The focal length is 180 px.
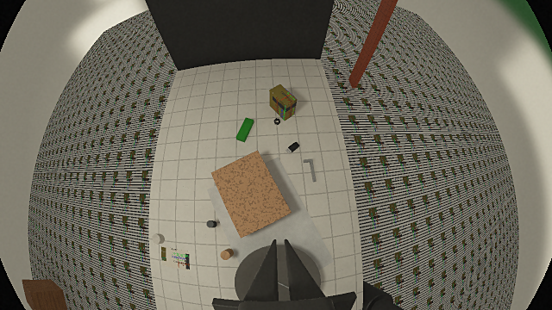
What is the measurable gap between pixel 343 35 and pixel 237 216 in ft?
8.53

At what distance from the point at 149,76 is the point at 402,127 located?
285.2cm

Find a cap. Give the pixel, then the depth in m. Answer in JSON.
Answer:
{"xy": [211, 224], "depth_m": 0.380}

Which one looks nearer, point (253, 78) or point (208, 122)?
point (208, 122)

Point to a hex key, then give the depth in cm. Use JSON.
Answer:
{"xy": [311, 168], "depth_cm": 45.4}

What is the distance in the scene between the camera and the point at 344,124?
1467mm

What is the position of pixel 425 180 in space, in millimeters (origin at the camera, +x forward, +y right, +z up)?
(1286, 1381, -235)

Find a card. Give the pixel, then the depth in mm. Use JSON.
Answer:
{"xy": [175, 258], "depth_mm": 366}

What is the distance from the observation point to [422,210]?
1187mm

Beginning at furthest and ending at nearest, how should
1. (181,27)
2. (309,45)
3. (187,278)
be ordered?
(309,45) > (181,27) > (187,278)

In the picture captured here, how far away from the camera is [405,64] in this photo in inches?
74.04

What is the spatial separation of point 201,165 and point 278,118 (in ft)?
0.82

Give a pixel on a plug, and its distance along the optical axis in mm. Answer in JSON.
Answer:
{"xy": [292, 147], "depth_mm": 472}

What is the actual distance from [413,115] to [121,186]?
2969 mm

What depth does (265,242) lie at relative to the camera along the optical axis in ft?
1.29

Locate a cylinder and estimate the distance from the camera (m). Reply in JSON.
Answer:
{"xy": [227, 254], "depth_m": 0.346}

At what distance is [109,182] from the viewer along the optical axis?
1.23 m

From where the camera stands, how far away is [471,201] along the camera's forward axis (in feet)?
3.88

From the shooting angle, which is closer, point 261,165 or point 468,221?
point 261,165

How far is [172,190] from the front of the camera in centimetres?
43.3

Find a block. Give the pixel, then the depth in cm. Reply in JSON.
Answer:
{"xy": [245, 129], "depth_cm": 48.4}

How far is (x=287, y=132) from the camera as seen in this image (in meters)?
0.50

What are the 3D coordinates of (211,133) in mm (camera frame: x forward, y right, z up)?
(496, -182, 62)
